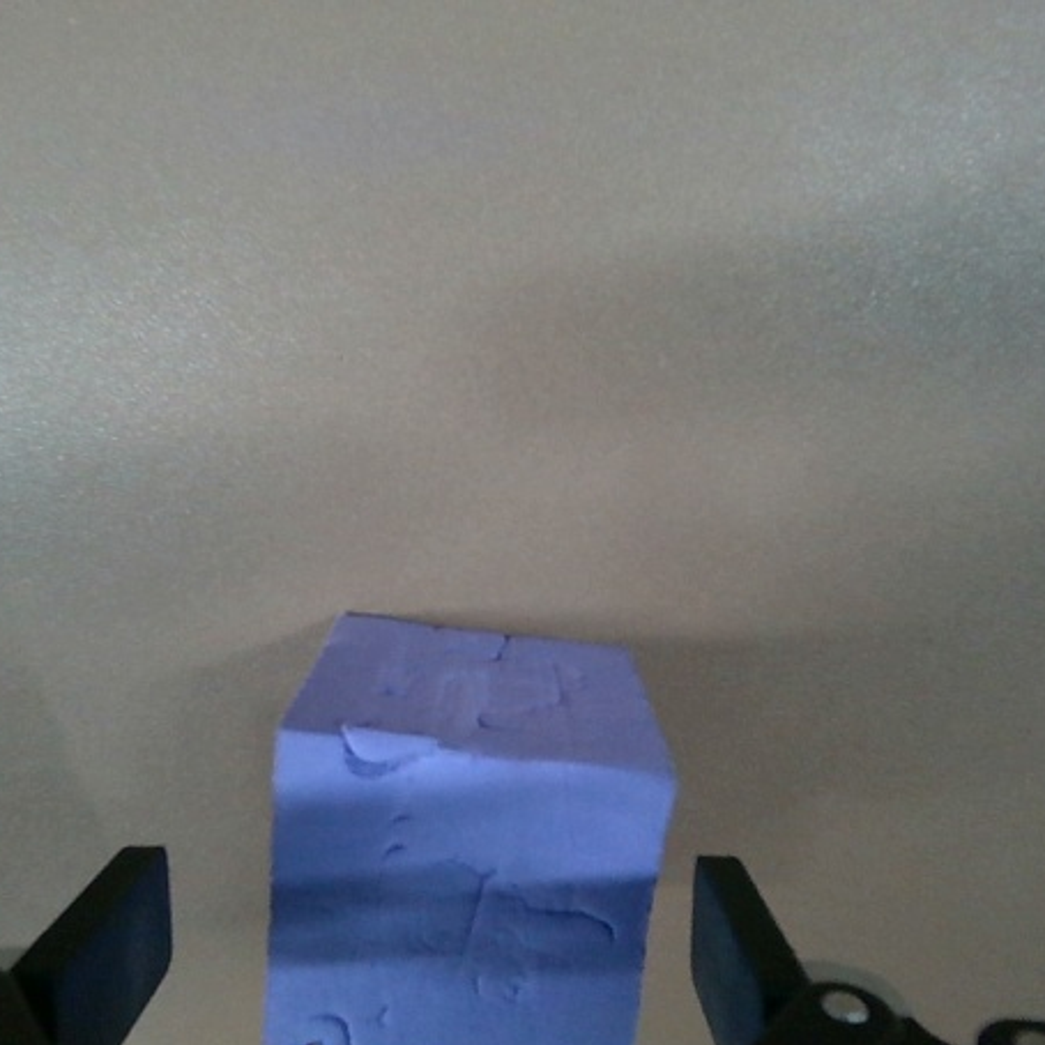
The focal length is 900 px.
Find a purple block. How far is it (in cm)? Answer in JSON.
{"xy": [461, 887], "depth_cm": 13.7}
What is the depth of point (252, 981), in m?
0.215
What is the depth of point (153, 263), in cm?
17.4
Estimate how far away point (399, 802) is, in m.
0.134
